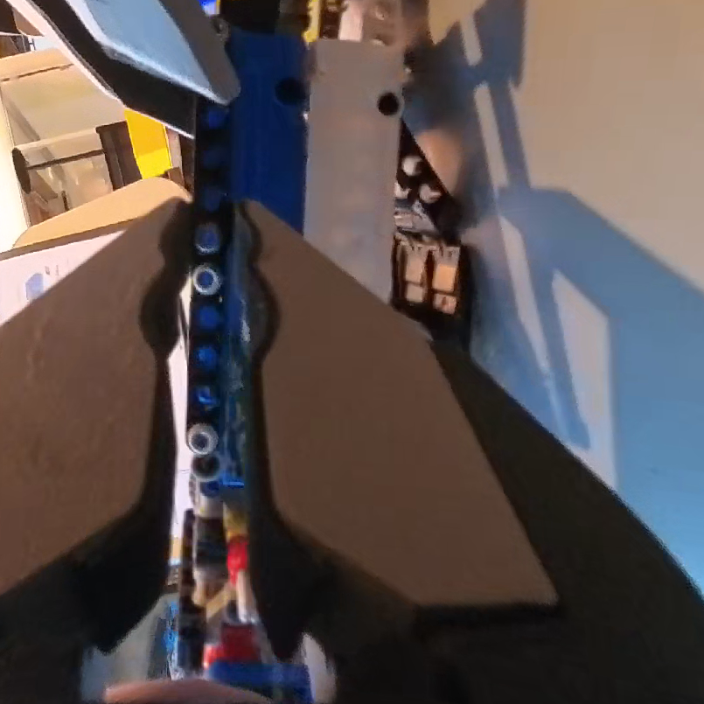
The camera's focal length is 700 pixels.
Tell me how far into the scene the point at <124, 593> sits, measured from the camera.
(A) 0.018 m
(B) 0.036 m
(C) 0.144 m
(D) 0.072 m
D
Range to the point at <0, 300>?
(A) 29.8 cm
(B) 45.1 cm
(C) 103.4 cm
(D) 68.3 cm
D
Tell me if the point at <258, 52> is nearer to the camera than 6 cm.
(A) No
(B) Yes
A
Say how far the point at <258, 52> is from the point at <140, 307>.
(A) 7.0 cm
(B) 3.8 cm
A
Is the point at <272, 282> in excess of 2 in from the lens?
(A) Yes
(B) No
A
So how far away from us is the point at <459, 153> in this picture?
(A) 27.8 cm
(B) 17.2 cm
B
